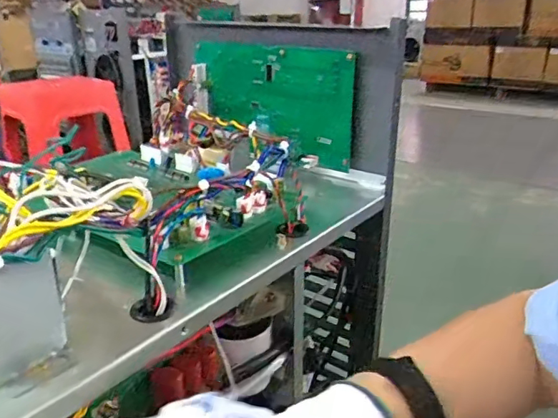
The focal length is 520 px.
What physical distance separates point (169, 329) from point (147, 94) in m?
2.03

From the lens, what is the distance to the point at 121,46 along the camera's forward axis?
6.680 ft

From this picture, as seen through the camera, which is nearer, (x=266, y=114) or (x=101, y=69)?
(x=266, y=114)

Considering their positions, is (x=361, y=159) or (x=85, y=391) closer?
(x=85, y=391)

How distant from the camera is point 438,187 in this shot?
199.1cm

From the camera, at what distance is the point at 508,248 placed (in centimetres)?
193.4

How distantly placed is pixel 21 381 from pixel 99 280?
114 millimetres

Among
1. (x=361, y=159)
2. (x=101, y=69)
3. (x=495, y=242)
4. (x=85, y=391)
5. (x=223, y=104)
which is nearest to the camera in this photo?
(x=85, y=391)

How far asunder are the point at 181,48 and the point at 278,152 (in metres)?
0.32

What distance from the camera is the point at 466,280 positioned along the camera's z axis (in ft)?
6.68

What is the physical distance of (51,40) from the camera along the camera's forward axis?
7.471 feet

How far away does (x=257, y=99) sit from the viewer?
611 millimetres

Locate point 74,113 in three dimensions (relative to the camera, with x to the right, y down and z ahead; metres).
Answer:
(-0.649, -0.302, 1.639)

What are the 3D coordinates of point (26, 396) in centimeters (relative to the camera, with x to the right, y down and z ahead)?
(-13.2, 9.8, 27.0)

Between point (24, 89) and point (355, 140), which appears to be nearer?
point (355, 140)

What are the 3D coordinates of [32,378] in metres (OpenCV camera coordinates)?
(-0.133, 0.092, 0.280)

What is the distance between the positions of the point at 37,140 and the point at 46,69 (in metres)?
0.99

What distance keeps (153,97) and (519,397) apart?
2.11m

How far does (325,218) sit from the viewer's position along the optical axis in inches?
22.29

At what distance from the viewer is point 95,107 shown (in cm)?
166.6

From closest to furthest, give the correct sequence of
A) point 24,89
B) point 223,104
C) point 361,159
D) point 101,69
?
point 361,159
point 223,104
point 24,89
point 101,69

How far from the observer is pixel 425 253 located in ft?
6.43

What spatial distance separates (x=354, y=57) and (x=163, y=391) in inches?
14.18
